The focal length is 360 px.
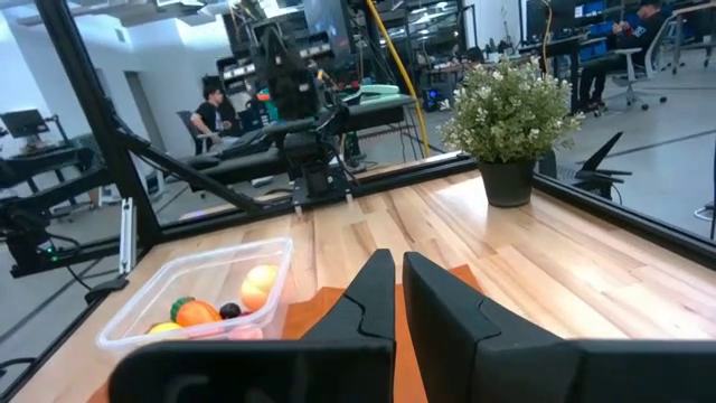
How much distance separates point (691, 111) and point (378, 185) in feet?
15.619

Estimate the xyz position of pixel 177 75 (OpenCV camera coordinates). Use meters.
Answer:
(-2.250, -1.620, 4.560)

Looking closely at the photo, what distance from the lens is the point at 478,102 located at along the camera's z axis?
505 millimetres

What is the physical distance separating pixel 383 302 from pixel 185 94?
5.253 m

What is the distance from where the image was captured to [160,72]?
14.870 feet

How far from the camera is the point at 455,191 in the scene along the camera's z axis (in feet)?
2.257

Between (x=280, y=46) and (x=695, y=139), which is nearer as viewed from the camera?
(x=280, y=46)

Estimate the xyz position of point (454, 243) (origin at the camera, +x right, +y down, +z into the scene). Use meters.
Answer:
(0.138, 0.055, 0.505)

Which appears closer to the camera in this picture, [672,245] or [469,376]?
[469,376]

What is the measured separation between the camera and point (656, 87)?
15.146 feet

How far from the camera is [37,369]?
42.5 cm

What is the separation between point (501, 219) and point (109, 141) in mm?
718

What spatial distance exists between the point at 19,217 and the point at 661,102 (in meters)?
5.845

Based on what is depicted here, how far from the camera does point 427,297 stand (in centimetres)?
8.1

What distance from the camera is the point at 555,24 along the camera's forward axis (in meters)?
4.270

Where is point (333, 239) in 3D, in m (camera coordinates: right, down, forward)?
(-0.035, 0.057, 0.598)

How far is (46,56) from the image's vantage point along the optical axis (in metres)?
4.280

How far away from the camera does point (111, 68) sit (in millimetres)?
4360

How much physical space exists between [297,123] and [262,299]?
0.392 metres

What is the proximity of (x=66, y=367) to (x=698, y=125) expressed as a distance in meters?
4.710

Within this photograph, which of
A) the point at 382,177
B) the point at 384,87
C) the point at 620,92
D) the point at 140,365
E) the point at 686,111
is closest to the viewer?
the point at 140,365

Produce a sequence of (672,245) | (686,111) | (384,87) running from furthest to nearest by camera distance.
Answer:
(686,111)
(384,87)
(672,245)

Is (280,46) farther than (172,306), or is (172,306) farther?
(280,46)
